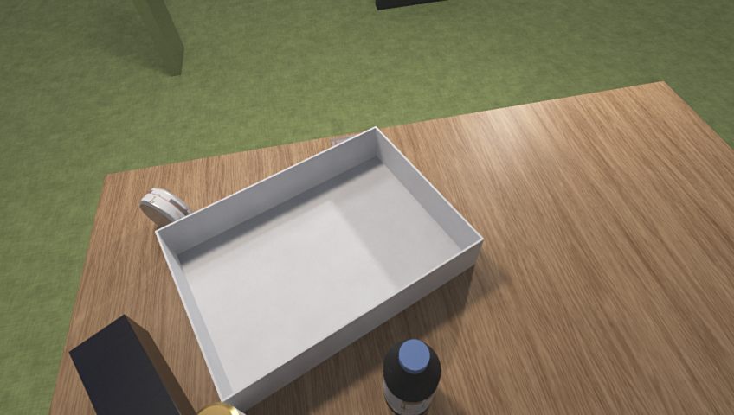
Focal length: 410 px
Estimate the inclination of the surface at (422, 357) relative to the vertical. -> 90°
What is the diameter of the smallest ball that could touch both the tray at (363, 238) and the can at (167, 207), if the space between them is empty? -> 0.9 cm
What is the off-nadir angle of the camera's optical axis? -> 36°
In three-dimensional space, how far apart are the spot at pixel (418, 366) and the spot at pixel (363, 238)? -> 29.8 cm
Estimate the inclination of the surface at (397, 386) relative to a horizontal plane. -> 61°
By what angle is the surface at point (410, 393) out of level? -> 61°
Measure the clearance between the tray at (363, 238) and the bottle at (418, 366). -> 6.2 cm
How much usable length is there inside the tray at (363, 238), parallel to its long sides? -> 38.5 cm
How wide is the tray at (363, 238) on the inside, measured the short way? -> 27.3 cm
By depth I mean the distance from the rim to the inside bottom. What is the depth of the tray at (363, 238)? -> 7.1 cm
